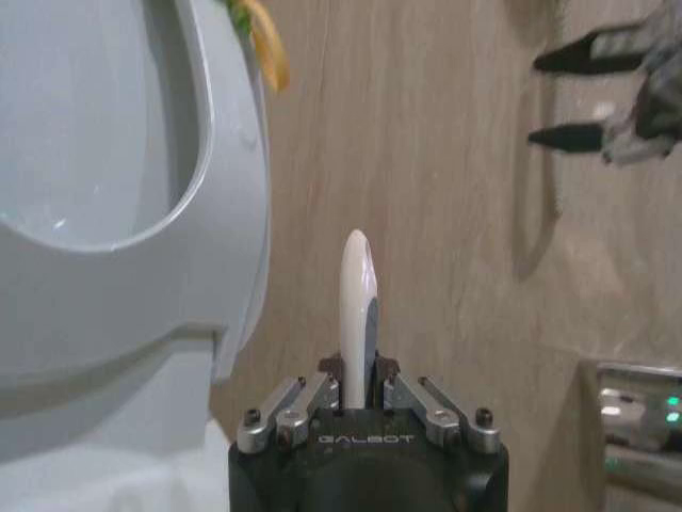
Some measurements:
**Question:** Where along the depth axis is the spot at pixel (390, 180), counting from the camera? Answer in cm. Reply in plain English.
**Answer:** Roughly 66.2 cm from the viewpoint.

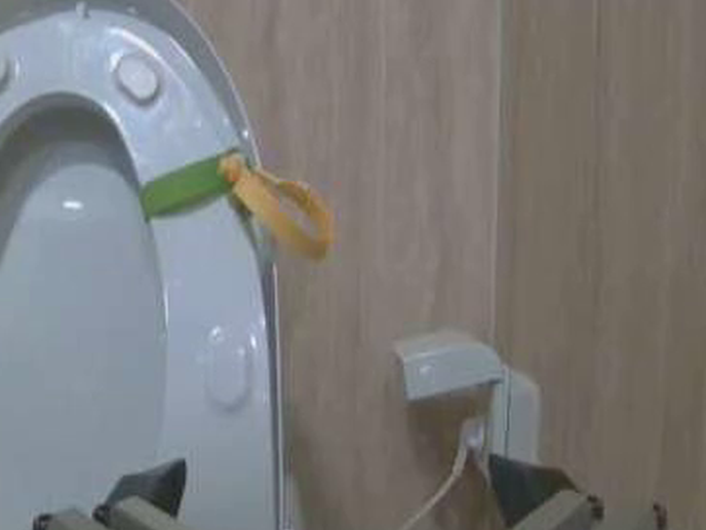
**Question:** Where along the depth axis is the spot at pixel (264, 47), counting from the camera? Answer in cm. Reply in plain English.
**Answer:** Roughly 81.6 cm from the viewpoint.

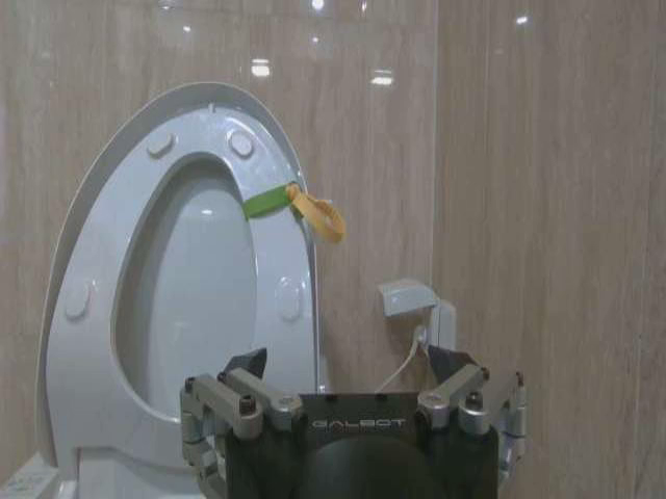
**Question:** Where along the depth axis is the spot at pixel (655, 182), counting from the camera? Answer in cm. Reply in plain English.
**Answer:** Roughly 30.7 cm from the viewpoint.

